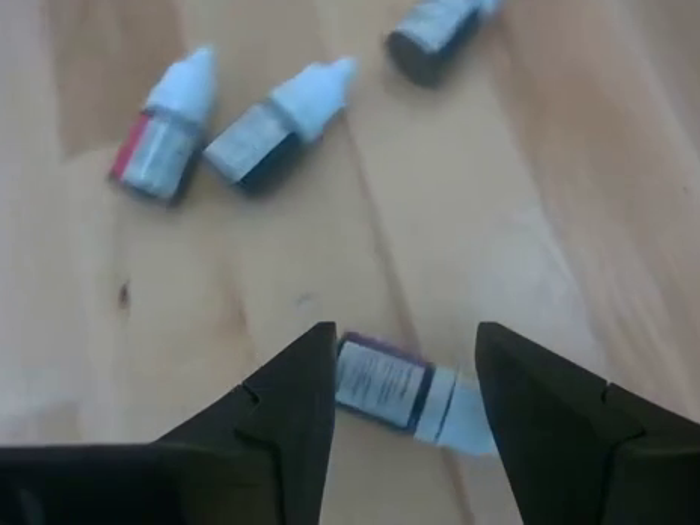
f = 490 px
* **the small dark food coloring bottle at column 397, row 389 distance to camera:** 11.7 cm
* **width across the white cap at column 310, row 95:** 1.4 cm
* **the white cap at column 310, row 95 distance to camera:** 13.2 cm
